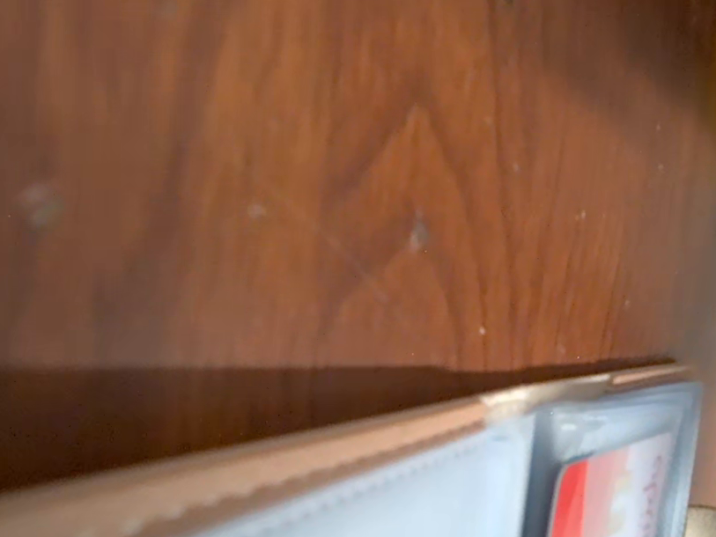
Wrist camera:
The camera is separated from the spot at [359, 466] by 6.8 centimetres.
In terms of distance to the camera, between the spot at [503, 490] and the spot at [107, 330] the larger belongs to the spot at [503, 490].
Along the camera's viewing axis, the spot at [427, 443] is 7.4 centimetres out.
